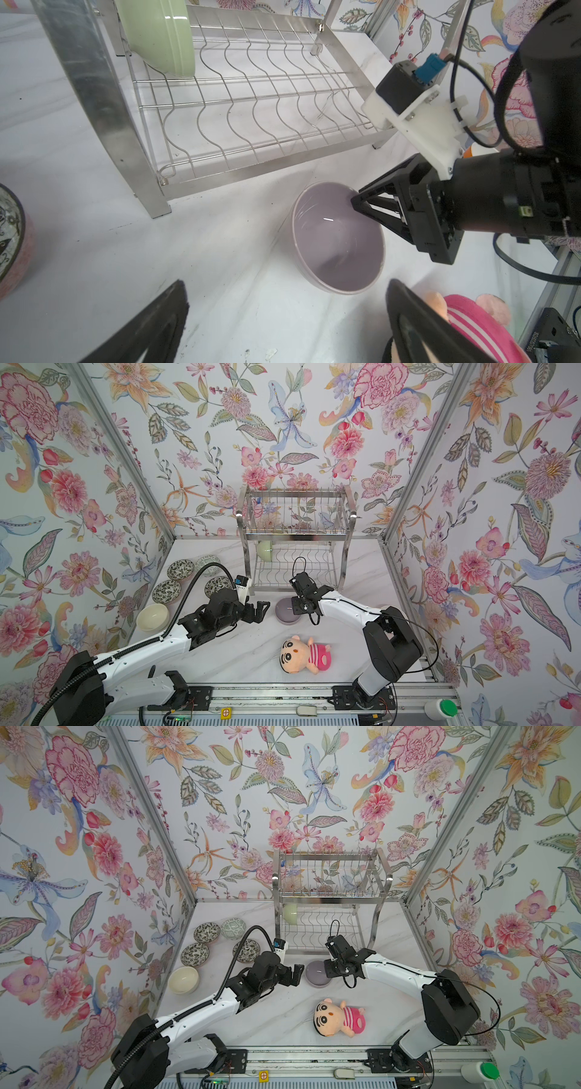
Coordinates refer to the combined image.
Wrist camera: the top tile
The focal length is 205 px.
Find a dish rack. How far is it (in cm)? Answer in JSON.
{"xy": [93, 93], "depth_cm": 11.0}
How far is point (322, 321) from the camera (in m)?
0.24
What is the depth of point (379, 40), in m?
0.69
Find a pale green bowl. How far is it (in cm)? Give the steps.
Location: (160, 34)
Endpoints: (127, 38), (192, 38)
Size in the image = 192 - 127 = 65 px
Actual size ≈ 7.1 cm
Depth = focal length · actual size / size in the image = 205 · 7.1 / 65 = 22.4 cm
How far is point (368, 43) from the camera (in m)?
0.62
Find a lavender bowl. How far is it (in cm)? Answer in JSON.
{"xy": [340, 239], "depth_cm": 27.5}
